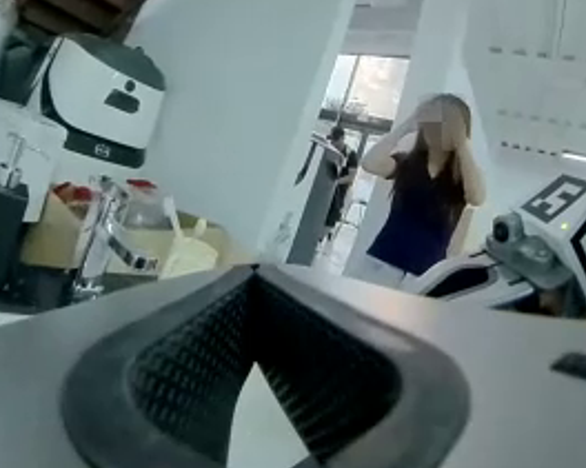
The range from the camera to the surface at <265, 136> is 1.23m.
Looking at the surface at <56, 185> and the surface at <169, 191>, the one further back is the surface at <169, 191>.
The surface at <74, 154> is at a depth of 1.17m.
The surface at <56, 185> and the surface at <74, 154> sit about 0.15m from each other.
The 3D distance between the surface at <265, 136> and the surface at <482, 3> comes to 2.38m.
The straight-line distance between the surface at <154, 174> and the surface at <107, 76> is 0.56m.
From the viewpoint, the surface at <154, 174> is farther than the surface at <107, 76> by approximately 0.44m.
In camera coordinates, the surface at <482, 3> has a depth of 2.14m.
